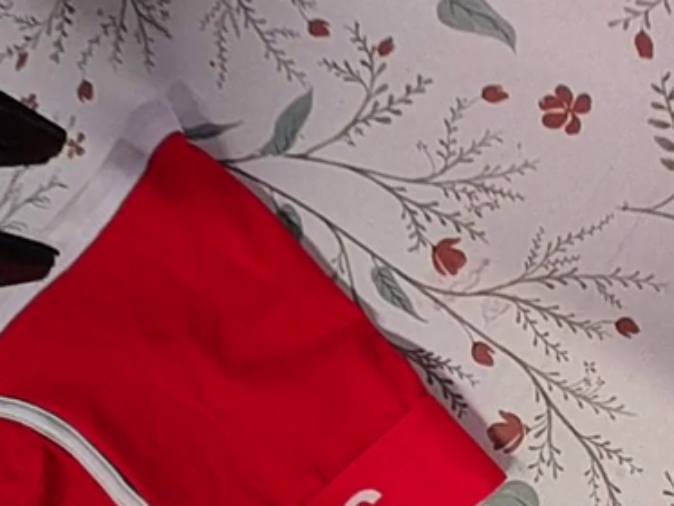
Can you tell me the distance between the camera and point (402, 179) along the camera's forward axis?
0.648 ft

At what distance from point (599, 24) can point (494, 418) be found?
13.1cm

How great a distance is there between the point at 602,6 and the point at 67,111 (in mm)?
222

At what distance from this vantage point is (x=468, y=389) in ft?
0.587

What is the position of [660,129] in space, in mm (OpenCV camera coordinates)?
(101, -39, 173)

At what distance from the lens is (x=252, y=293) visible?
0.670ft

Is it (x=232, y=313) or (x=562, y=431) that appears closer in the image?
(x=562, y=431)

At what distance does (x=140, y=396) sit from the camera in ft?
0.682

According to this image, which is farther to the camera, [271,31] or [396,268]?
[271,31]

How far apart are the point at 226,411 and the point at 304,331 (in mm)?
38

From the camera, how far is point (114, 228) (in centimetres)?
22.6

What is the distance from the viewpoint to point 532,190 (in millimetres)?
183

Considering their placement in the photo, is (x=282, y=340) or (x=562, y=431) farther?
(x=282, y=340)

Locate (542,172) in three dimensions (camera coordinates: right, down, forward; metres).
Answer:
(0.064, -0.025, 0.183)

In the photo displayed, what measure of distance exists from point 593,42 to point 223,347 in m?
0.160

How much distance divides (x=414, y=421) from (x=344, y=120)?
0.102 m

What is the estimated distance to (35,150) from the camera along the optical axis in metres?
0.180

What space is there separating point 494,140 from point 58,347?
0.589 ft

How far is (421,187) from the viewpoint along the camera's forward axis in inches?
7.68

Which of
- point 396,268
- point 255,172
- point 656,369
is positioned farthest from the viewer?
point 255,172

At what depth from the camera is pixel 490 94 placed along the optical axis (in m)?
0.193

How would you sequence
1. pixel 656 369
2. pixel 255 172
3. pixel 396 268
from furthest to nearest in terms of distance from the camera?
1. pixel 255 172
2. pixel 396 268
3. pixel 656 369

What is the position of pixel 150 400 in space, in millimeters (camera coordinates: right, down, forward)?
(-65, 52, 207)
